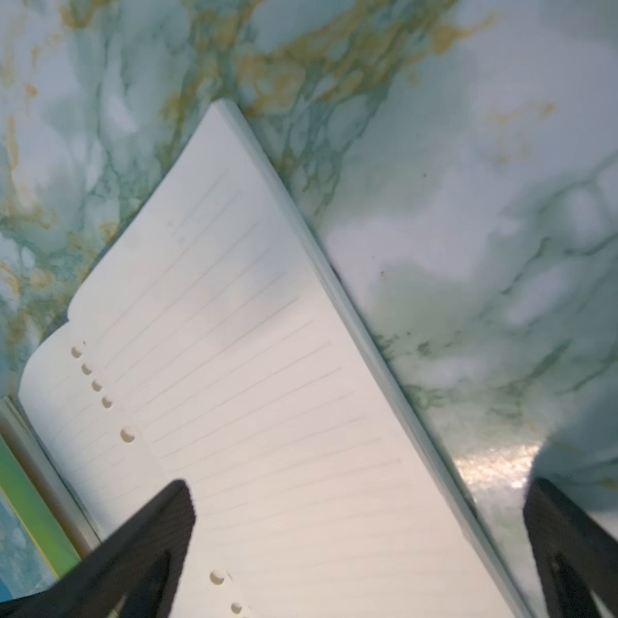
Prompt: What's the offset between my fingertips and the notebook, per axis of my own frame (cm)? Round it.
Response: left: 5, up: 0, forward: 5

